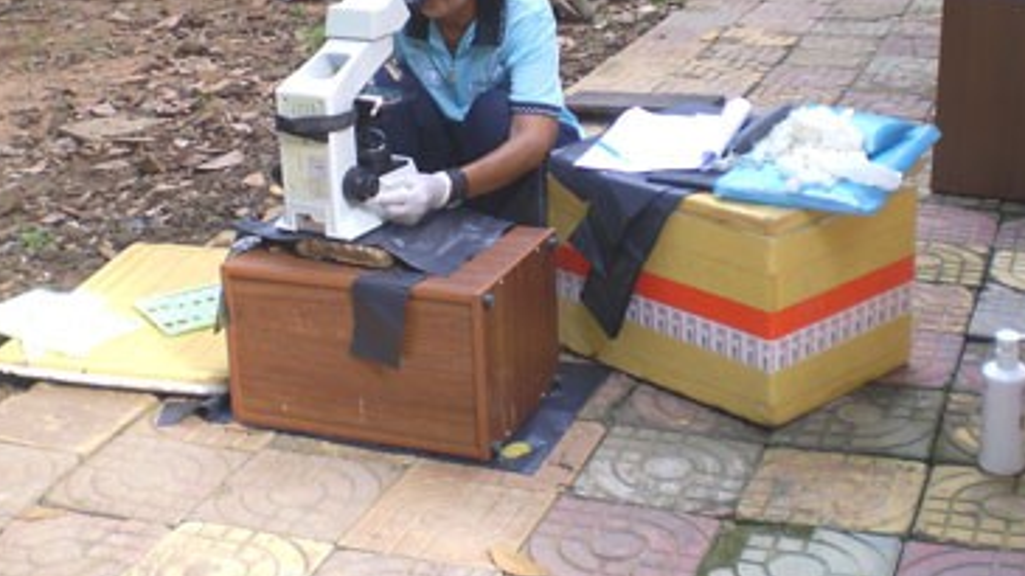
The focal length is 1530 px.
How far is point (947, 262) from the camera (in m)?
3.879
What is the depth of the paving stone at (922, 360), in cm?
334.2
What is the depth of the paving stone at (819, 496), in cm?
285.4
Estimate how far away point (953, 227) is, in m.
4.133
